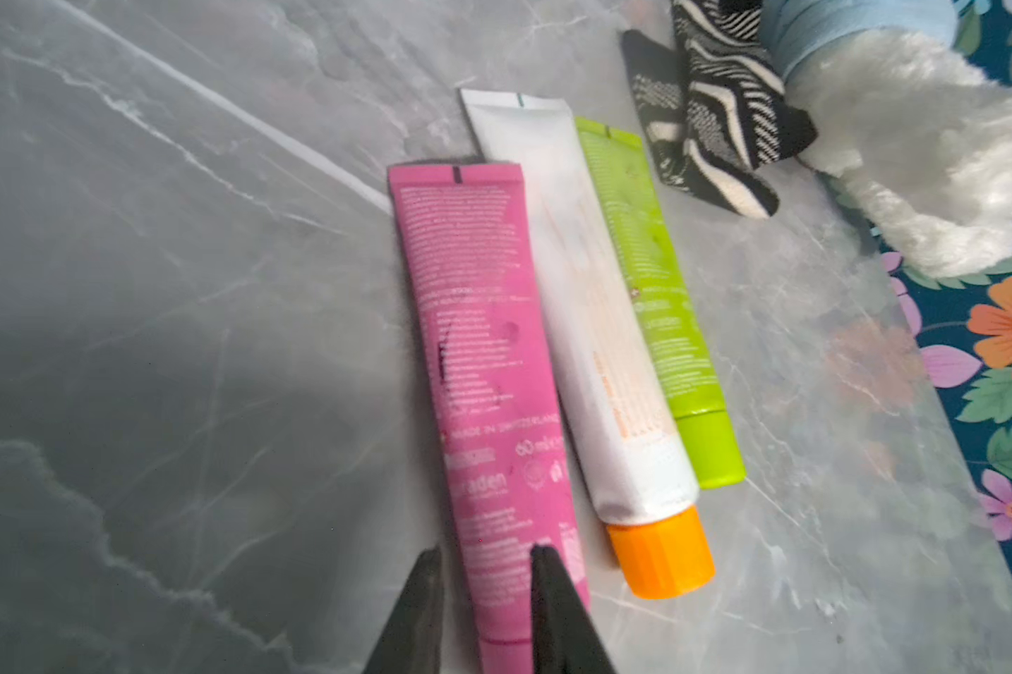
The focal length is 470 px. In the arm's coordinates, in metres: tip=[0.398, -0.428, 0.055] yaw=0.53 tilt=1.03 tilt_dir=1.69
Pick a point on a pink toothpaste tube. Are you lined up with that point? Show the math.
Pink toothpaste tube: pixel (459, 204)
Where the gripper would land if it went straight down: (419, 562)
Gap right in the picture ~ -0.002 m
Gap up in the picture ~ 0.094 m
Picture right, in the arm's axes = (cos(yaw), sin(yaw)) = (cos(0.53), sin(0.53)) = (0.863, 0.506)
Picture up, in the arm's axes = (-sin(yaw), cos(yaw)) = (-0.506, 0.863)
Move = gap right * picture right + gap up * picture up = -0.002 * (0.863, 0.506) + 0.094 * (-0.506, 0.863) = (-0.049, 0.080) m
Goal = tip + move = (0.398, -0.428) + (-0.049, 0.080) = (0.349, -0.348) m
Length of the move = sqrt((-0.049)**2 + 0.080**2) = 0.094 m
Lined up (within 0.02 m)? 0.094 >= 0.02, so no
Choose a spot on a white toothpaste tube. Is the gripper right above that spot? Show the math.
White toothpaste tube: pixel (628, 443)
Where the gripper would land if it went straight down: (419, 562)
Gap right in the picture ~ 0.056 m
Gap up in the picture ~ 0.030 m
Picture right, in the arm's axes = (cos(yaw), sin(yaw)) = (cos(0.53), sin(0.53)) = (0.863, 0.506)
Picture up, in the arm's axes = (-sin(yaw), cos(yaw)) = (-0.506, 0.863)
Move = gap right * picture right + gap up * picture up = 0.056 * (0.863, 0.506) + 0.030 * (-0.506, 0.863) = (0.033, 0.054) m
Goal = tip + move = (0.398, -0.428) + (0.033, 0.054) = (0.431, -0.374) m
Length of the move = sqrt(0.033**2 + 0.054**2) = 0.063 m
Lined up (within 0.02 m)? 0.063 >= 0.02, so no
